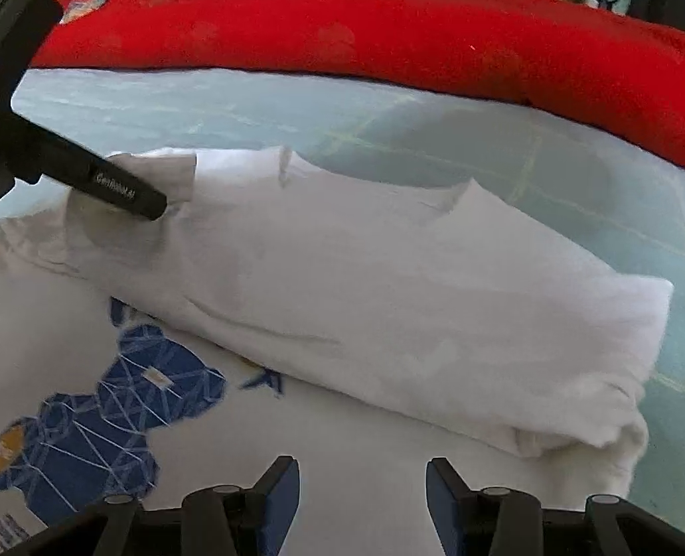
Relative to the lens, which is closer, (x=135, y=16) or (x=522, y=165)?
(x=522, y=165)

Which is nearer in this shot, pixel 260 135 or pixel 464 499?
pixel 464 499

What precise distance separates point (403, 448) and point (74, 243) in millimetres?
235

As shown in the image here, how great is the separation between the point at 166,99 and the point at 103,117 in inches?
3.01

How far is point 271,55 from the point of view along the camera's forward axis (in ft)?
1.939

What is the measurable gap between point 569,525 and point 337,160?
1.104 feet

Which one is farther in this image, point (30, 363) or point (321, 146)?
point (321, 146)

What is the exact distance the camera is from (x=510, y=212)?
304mm

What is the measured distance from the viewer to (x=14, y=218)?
33.0cm

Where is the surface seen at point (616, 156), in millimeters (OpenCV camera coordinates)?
(265, -129, 426)

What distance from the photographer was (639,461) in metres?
0.177

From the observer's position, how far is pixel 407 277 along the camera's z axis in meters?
0.254

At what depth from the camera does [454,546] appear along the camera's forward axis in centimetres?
8.7

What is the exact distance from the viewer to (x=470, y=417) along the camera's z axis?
0.192 m

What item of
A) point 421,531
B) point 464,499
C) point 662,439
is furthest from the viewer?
point 662,439

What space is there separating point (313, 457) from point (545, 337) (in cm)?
12.3

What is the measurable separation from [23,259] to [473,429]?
0.294 metres

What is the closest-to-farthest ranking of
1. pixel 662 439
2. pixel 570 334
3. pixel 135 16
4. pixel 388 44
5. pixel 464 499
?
pixel 464 499
pixel 662 439
pixel 570 334
pixel 388 44
pixel 135 16

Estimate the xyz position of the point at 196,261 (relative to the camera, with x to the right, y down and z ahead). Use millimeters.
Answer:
(-81, -11, 267)

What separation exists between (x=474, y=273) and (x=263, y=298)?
0.111m

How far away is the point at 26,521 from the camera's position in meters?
0.152

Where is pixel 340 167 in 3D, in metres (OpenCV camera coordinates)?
(-0.002, -0.084, 0.369)

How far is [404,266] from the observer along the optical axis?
0.856ft
